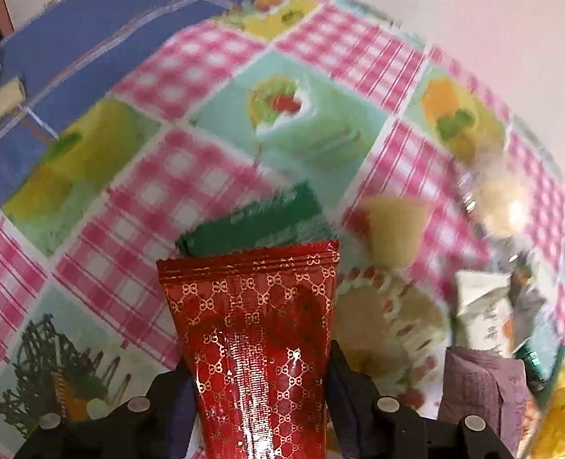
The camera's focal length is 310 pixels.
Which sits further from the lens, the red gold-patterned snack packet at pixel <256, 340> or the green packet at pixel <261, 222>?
The green packet is farther.
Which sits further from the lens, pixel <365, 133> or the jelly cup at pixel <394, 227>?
Pixel <365, 133> is farther.
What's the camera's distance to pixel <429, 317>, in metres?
The camera is 0.176 metres from pixel <429, 317>.
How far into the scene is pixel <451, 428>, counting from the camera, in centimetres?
Its depth is about 6.5 centimetres.
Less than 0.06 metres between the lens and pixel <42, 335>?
nope
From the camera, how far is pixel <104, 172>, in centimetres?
Its depth is about 16.4 centimetres.
